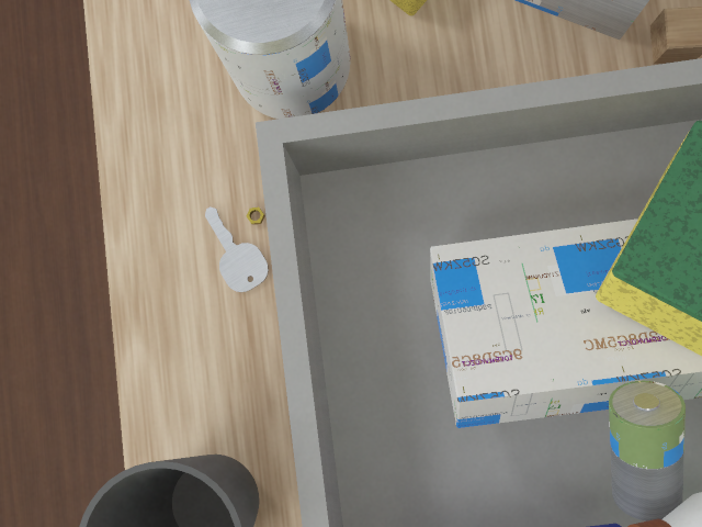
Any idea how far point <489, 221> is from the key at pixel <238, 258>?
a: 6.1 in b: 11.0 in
a: 6.1 in
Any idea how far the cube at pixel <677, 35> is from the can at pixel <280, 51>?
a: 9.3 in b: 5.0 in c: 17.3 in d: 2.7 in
a: 9.3 in
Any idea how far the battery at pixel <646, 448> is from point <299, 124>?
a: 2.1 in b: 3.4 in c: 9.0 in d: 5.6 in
c: 9.0 in
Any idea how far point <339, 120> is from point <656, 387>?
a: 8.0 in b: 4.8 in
a: 8.0 in
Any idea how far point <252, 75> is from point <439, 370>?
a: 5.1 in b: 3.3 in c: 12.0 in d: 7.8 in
d: 7.8 in
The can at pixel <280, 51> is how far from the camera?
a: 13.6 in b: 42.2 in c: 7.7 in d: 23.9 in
a: 13.6 in
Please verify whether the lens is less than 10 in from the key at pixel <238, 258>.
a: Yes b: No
b: No
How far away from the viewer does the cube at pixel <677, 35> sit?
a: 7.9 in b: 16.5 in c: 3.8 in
b: 16.5 in
